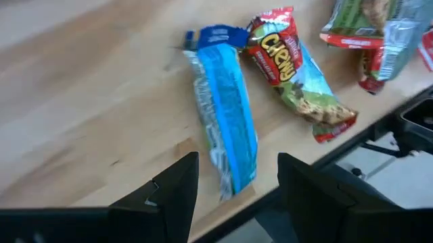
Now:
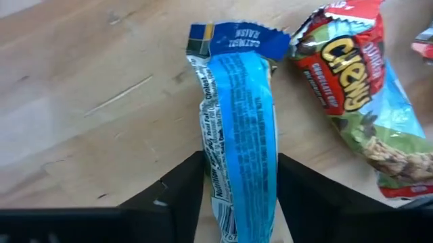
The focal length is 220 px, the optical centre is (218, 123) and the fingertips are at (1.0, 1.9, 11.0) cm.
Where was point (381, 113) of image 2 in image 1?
[305, 81]
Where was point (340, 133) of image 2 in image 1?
[281, 97]
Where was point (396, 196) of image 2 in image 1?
[324, 139]
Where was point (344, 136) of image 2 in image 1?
[283, 99]
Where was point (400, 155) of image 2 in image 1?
[319, 108]
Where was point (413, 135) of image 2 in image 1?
[326, 94]
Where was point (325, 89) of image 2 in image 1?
[266, 68]
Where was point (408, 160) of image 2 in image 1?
[324, 111]
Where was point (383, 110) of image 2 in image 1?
[306, 79]
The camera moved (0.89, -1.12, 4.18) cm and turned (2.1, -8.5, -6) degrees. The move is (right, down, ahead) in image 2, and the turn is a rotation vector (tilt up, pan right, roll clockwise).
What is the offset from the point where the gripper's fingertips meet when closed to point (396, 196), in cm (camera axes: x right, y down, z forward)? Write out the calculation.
In image 1: (324, 139)
Lens distortion: small
Without the rotation = (324, 139) rotated by (-2.1, 8.5, 6) degrees = (365, 163)
Shift in y = 163 − 196 = -33 px
Pixels from centre = 163 − 123 = 40 px
Depth = (focal length × move down − pixels from centre × move ahead) / shift = (220 × (-1.12) − 40 × 4.18) / (-33) = (-246.4 − 167.2) / (-33) = -413.6 / (-33) = 12.5 cm
Right of the camera ≈ 10.3 cm
Down from the camera ≈ 4.2 cm
From the fingertips = (right, down, depth) − fingertips = (10.3, 4.2, 12.5) − (1.0, 1.9, 11.0) = (9.3, 2.3, 1.5) cm
Between the fingers? no
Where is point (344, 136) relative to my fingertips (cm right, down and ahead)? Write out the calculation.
In image 1: (283, 99)
Lens distortion: small
Without the rotation = (283, 99) rotated by (-2.1, 8.5, 6) degrees = (322, 115)
Shift in x = 322 − 344 = -22 px
Pixels from centre = 322 − 218 = 104 px
Depth = (focal length × move right − pixels from centre × move ahead) / shift = (220 × 0.89 − 104 × 4.18) / (-22) = (195.8 − 434.72) / (-22) = -238.92 / (-22) = 10.9 cm
Right of the camera = (x − centre x) × depth / focal length = (344 − 218) × 10.9 / 220 = 6.2 cm
Down from the camera = (y − centre y) × depth / focal length = (136 − 123) × 10.9 / 220 = 0.6 cm
From the fingertips = (right, down, depth) − fingertips = (6.2, 0.6, 10.9) − (1.0, 1.9, 11.0) = (5.2, -1.3, -0.1) cm
Between the fingers? no
